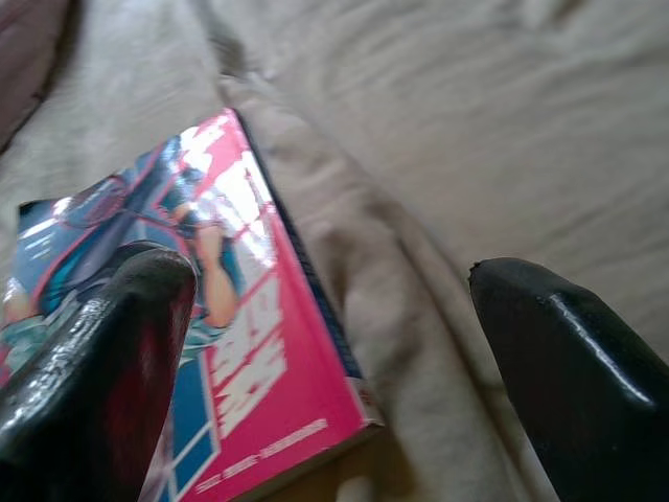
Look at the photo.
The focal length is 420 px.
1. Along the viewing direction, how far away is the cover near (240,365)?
16.6 cm
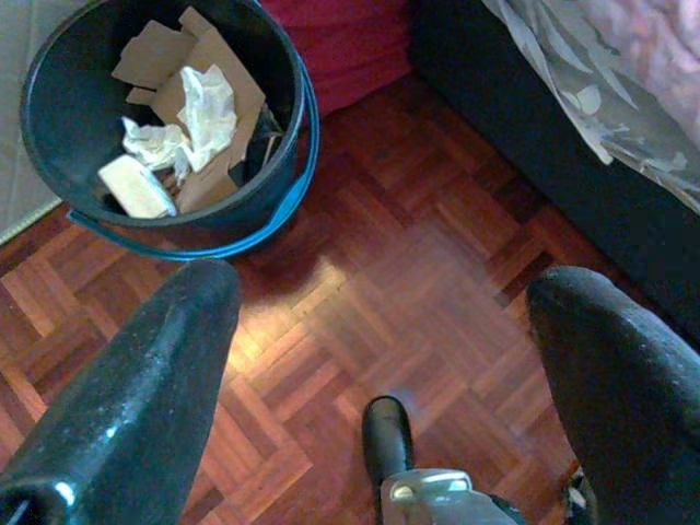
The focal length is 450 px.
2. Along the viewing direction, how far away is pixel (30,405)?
65.5 cm
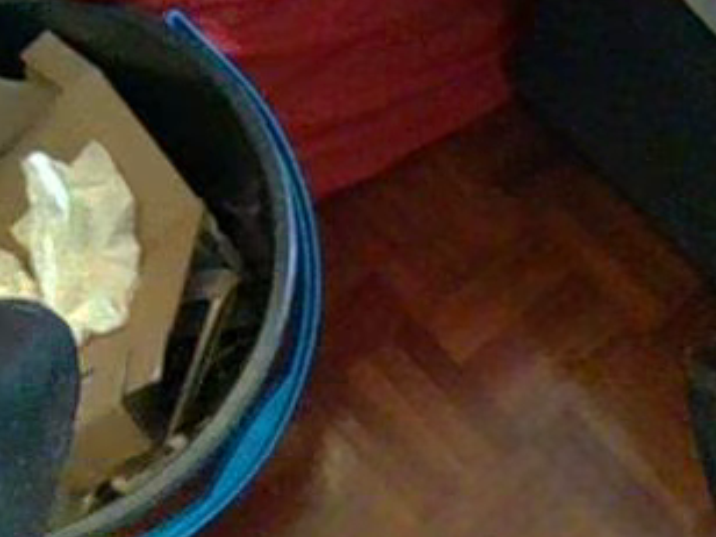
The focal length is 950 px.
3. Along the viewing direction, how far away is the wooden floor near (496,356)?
72.6 cm
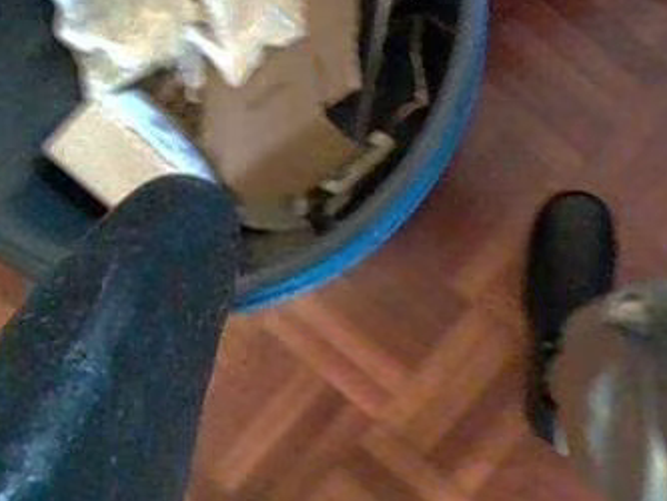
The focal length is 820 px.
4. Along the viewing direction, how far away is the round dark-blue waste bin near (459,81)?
35.4 cm
